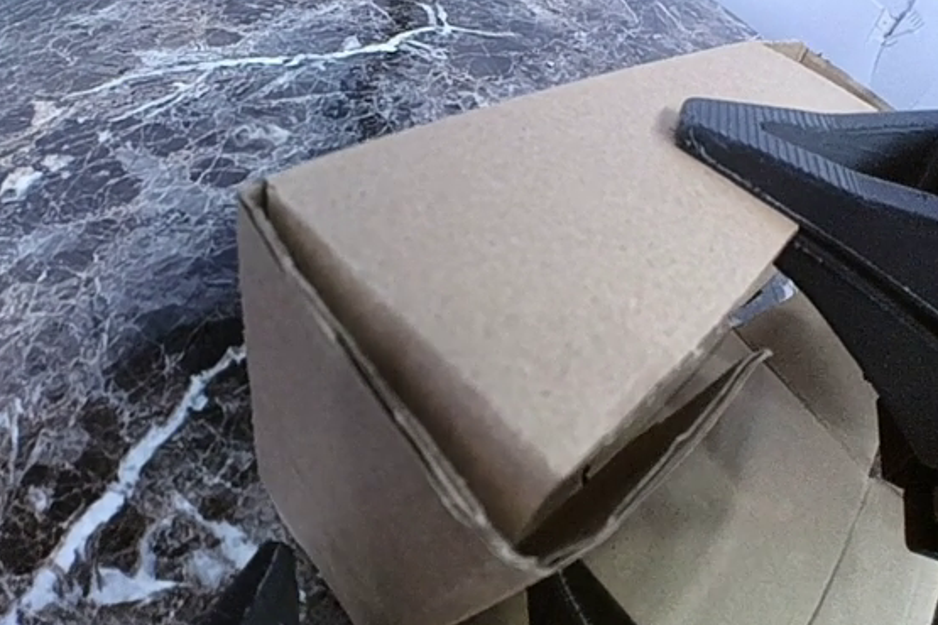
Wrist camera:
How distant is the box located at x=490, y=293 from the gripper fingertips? roughly 60 millimeters
